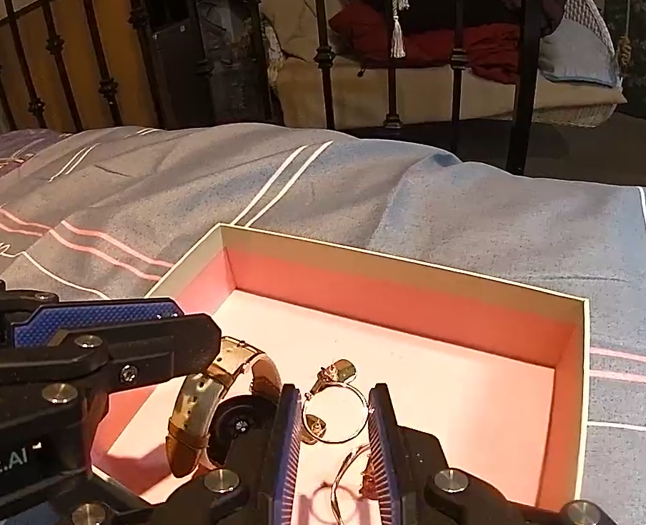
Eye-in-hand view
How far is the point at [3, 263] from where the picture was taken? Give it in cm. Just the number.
31.2
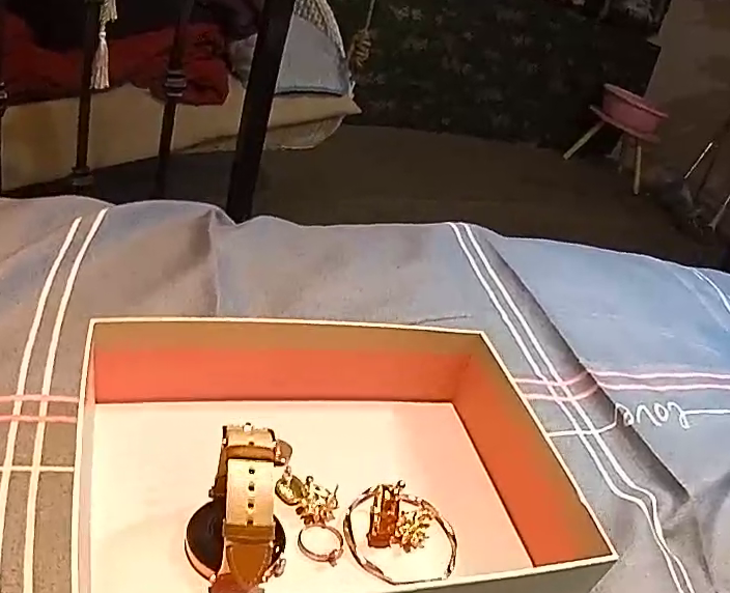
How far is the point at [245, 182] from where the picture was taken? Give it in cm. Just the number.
90.2
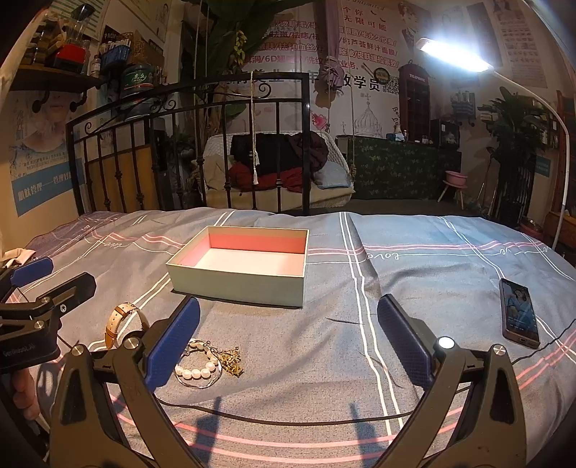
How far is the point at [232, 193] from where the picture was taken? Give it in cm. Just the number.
144.3
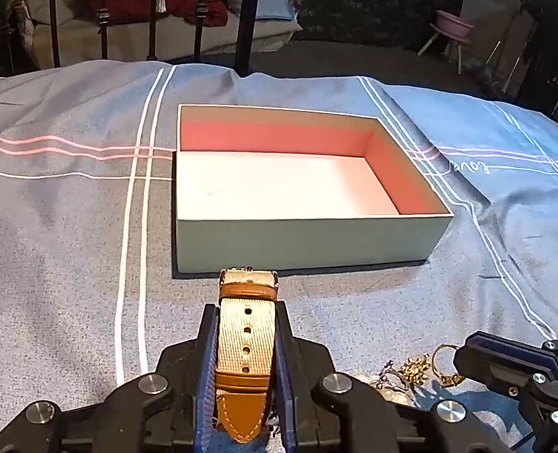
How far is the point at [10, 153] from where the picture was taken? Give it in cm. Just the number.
27.2
